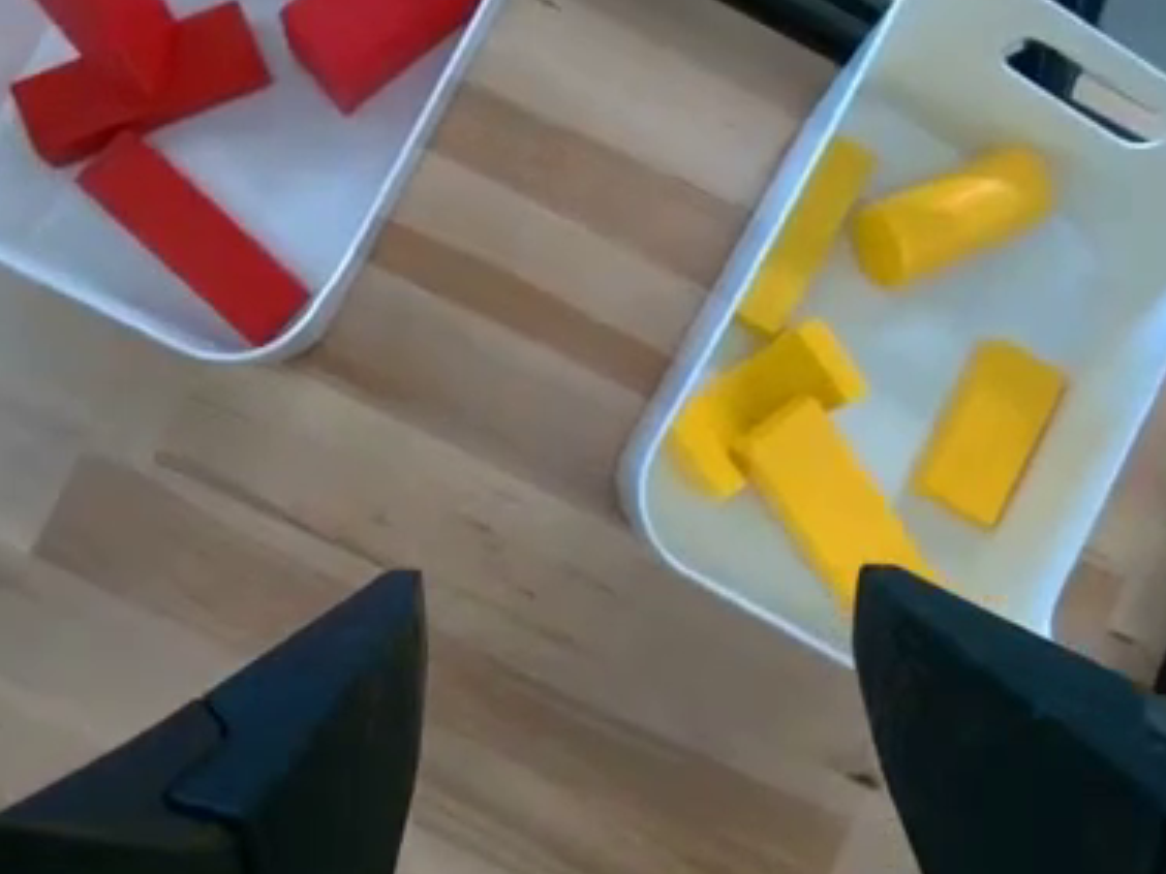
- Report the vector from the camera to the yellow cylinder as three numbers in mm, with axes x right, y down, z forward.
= (145, -80, 345)
